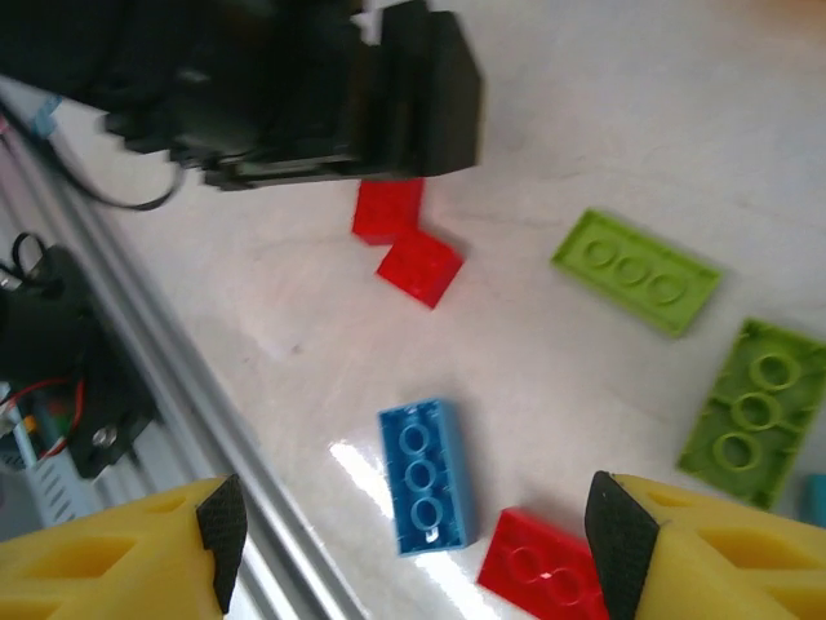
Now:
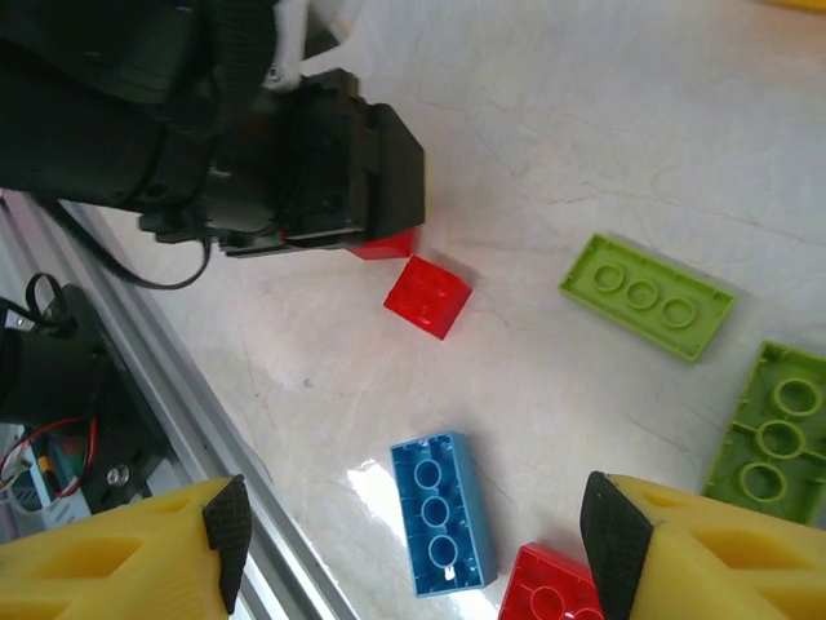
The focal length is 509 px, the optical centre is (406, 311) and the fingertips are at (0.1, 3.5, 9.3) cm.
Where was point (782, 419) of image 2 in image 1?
[759, 392]
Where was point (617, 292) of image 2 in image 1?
[607, 267]
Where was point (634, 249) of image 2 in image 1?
[625, 225]
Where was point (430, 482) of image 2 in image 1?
[415, 447]
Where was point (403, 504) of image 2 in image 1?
[388, 468]
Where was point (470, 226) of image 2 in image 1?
[464, 199]
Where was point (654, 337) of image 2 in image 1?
[641, 312]
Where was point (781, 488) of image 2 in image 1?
[753, 457]
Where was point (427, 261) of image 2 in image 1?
[421, 232]
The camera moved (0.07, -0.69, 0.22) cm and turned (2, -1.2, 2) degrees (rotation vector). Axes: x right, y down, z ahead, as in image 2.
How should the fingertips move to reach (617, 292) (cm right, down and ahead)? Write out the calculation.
Same point in image 1: (607, 267)
Lens distortion: small
Without the rotation = (607, 267) rotated by (-2, 1.2, -2) degrees = (618, 277)
Parallax in y = 277 - 292 = -15 px
Pixels from centre = 277 - 311 = -34 px
Depth = (focal length * move down - pixels from centre * move ahead) / parallax = (509 * (-0.69) - (-34) * 0.22) / (-15) = (-351.21 - (-7.48)) / (-15) = -343.73 / (-15) = 22.9 cm
Right of the camera = (x - centre x) * depth / focal length = (617 - 406) * 22.9 / 509 = 9.5 cm
Down from the camera = (y - centre y) * depth / focal length = (292 - 311) * 22.9 / 509 = -0.9 cm
From the fingertips = (right, down, depth) - fingertips = (9.5, -0.9, 22.9) - (0.1, 3.5, 9.3) = (9.4, -4.4, 13.6) cm
Between the fingers? no
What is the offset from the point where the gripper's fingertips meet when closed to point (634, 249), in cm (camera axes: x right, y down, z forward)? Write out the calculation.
Same point in image 1: (625, 225)
Lens distortion: small, but there's too little parallax to triangulate reliably
Depth by eye ≈ 22.0 cm
Right of the camera = (x - centre x) * depth / focal length = (634 - 406) * 22.0 / 509 = 9.9 cm
Down from the camera = (y - centre y) * depth / focal length = (249 - 311) * 22.0 / 509 = -2.7 cm
From the fingertips = (right, down, depth) - fingertips = (9.9, -2.7, 22.0) - (0.1, 3.5, 9.3) = (9.8, -6.2, 12.7) cm
Between the fingers? no
